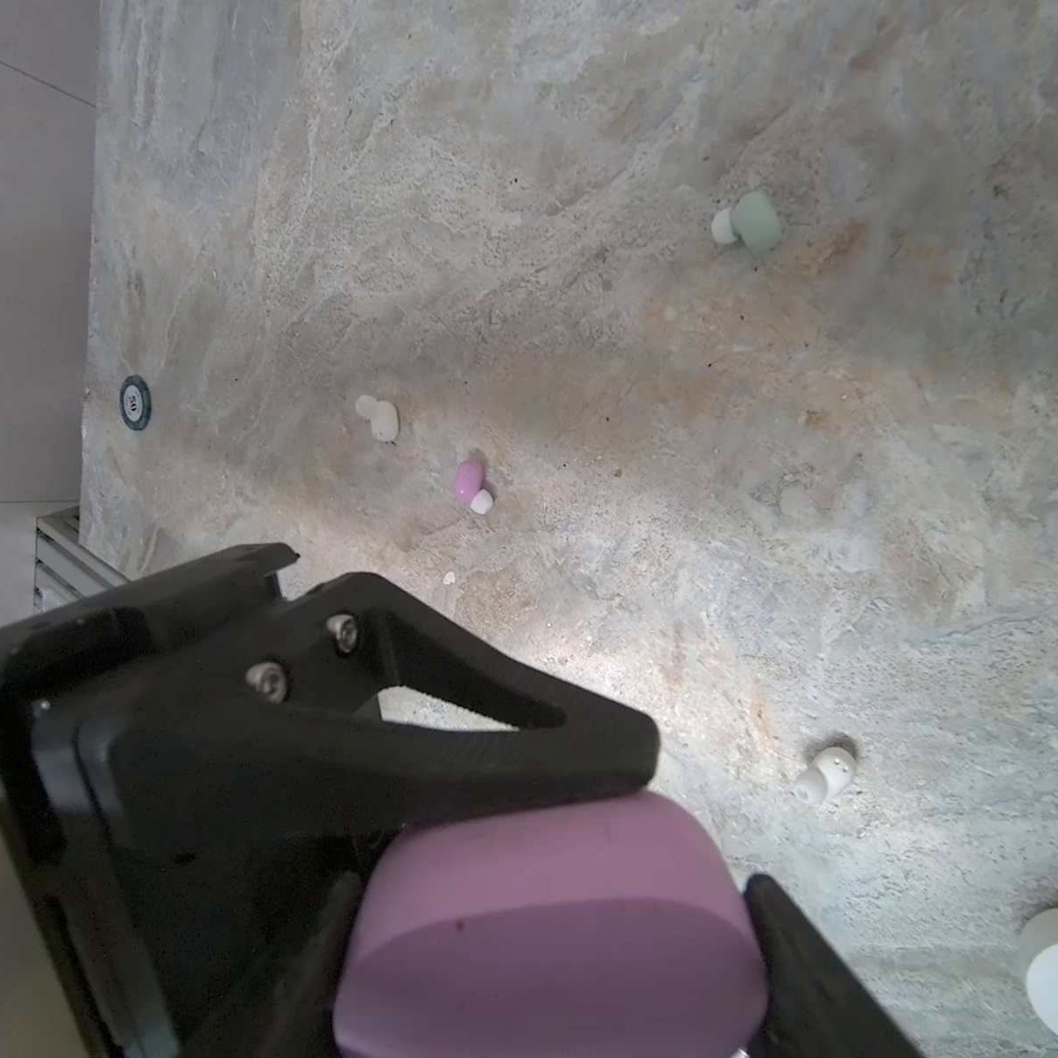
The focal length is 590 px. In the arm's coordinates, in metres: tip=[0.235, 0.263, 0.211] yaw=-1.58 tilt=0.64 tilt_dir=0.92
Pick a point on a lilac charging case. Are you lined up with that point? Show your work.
Lilac charging case: pixel (554, 931)
Going straight down, the gripper lands at: (530, 912)
Gap right in the picture ≈ 0.012 m
Gap up in the picture ≈ 0.010 m, ignoring height (the point only appears below the landing spot because of the viewpoint)
Picture right, in the arm's axes = (cos(yaw), sin(yaw)) = (cos(-1.58), sin(-1.58)) = (-0.009, -1.000)
Picture up, in the arm's axes = (-sin(yaw), cos(yaw)) = (1.000, -0.009)
Move = gap right * picture right + gap up * picture up = 0.012 * (-0.009, -1.000) + 0.010 * (1.000, -0.009) = (0.010, -0.012) m
Target = tip + move = (0.235, 0.263) + (0.010, -0.012) = (0.245, 0.251) m
Distance to move = sqrt(0.010^2 + (-0.012)^2) = 0.016 m
Lined up (within 0.02 m)? 0.016 < 0.02, so yes
